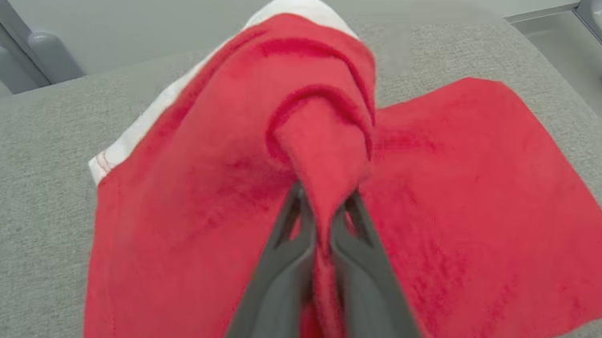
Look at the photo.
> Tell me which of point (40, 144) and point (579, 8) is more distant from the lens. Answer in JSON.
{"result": "point (579, 8)"}
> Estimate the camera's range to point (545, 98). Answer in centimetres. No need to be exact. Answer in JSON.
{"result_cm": 30}
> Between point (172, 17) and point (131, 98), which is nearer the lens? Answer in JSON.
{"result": "point (131, 98)"}
